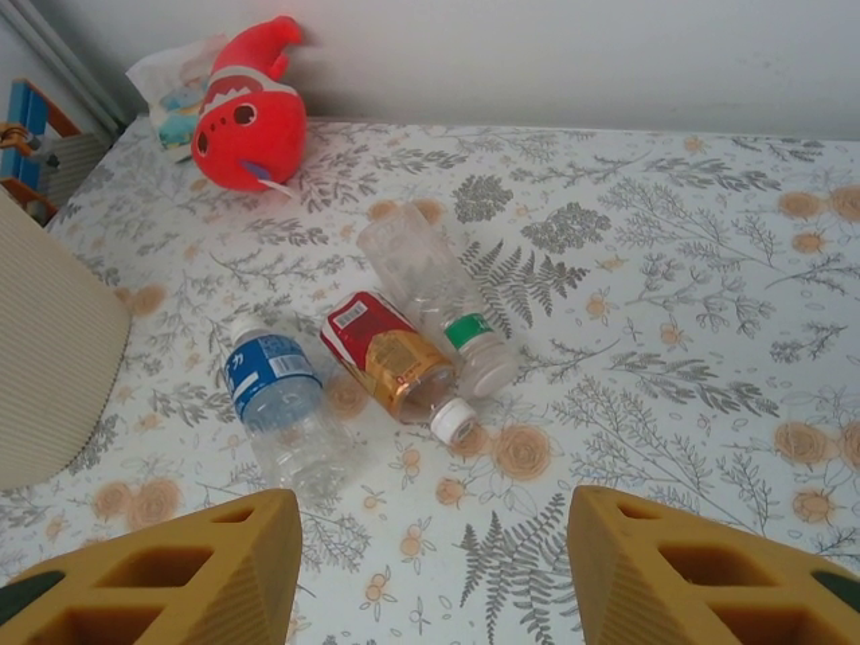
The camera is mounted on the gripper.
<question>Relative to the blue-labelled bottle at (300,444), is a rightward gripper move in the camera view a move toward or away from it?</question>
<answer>away from</answer>
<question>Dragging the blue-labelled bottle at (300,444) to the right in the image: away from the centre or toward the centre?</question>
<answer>toward the centre</answer>
